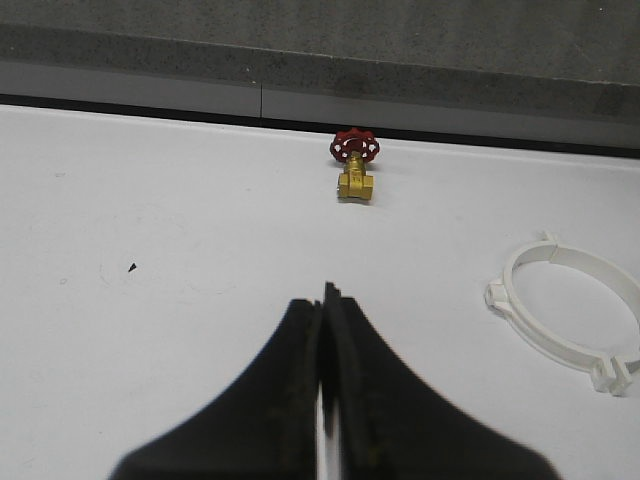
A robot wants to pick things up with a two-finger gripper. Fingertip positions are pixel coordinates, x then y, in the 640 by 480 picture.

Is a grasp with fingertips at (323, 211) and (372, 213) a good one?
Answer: No

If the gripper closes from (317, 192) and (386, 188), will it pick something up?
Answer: Yes

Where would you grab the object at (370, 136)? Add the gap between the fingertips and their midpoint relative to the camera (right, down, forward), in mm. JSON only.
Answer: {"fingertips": [[317, 181], [384, 184]], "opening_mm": 70, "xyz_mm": [31, -36, 505]}

